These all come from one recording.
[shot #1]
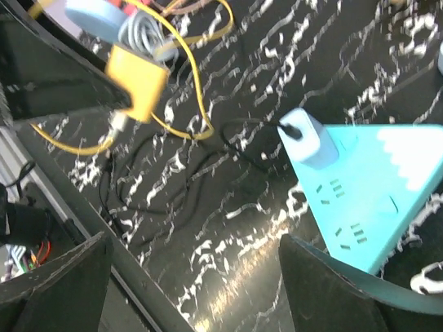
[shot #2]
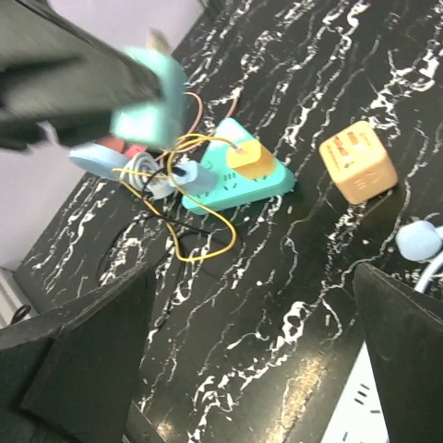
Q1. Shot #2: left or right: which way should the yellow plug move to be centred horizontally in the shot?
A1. left

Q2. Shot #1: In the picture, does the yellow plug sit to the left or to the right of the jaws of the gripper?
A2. left

